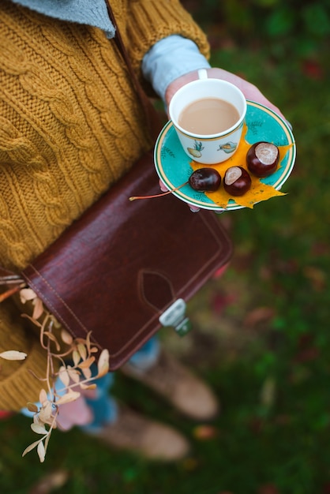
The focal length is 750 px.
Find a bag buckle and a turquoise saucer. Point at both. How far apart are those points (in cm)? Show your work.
Bag buckle: at (177, 317), depth ≈ 97.6 cm
Turquoise saucer: at (256, 132), depth ≈ 89.1 cm
Offset in the image plane ≈ 24.7 cm
Depth offset = 97.6 − 89.1 = 8.5 cm
Distance = √(offset in the image plane² + depth offset²) = √(24.7² + 8.5²) = 26.1 cm
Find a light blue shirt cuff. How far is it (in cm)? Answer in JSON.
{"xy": [171, 61], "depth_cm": 89.7}
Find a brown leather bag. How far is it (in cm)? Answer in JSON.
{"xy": [129, 266], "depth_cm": 93.3}
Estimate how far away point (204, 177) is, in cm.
84.9
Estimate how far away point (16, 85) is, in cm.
78.3
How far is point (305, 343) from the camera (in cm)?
134.9
